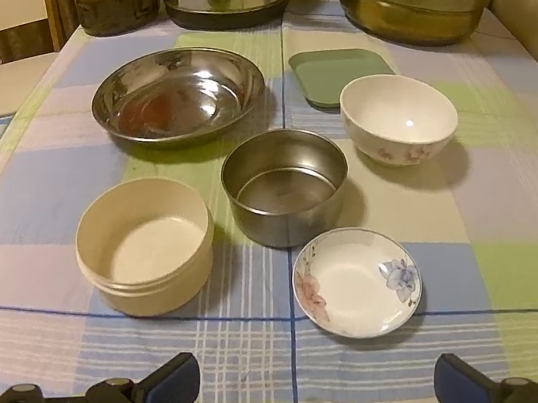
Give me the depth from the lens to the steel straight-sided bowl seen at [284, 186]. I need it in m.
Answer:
Close to 0.428m.
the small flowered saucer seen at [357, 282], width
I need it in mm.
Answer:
I'd estimate 106mm.
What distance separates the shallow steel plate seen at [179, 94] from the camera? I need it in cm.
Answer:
Depth: 50.6cm.
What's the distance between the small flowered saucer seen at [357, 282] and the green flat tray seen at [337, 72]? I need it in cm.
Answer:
The distance is about 34.4cm.
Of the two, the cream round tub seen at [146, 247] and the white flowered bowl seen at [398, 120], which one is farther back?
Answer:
That's the white flowered bowl.
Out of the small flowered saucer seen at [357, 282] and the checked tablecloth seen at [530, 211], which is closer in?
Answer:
The small flowered saucer sits closer.
